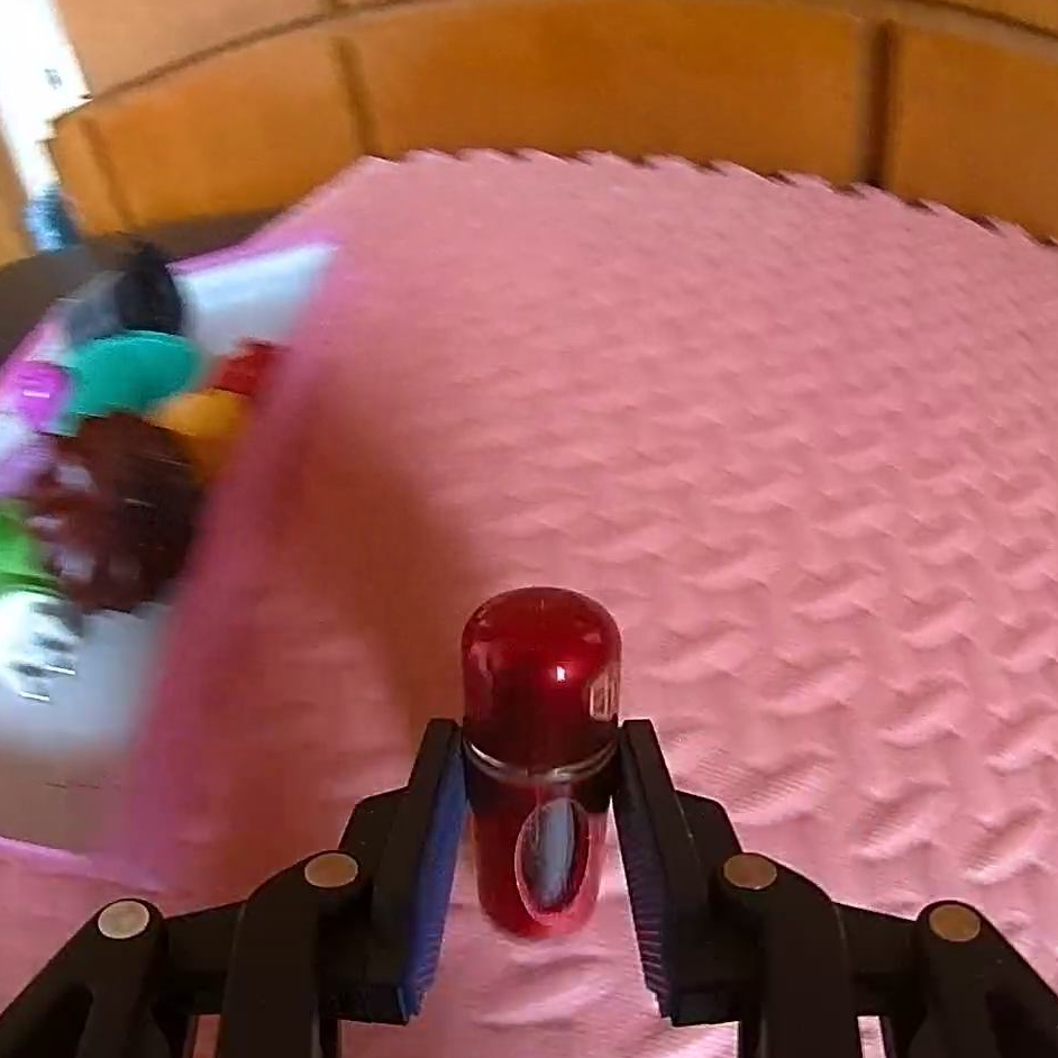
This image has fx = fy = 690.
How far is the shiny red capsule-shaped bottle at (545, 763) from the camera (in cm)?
11.1
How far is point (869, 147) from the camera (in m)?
0.34
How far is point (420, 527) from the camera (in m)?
0.21
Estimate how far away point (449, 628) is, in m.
0.19
